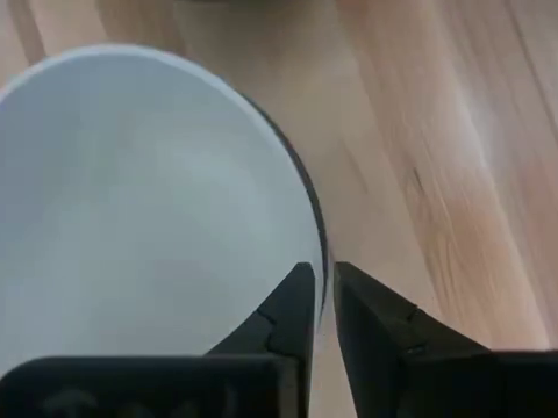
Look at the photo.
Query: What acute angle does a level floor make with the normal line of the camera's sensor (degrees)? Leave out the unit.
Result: 76
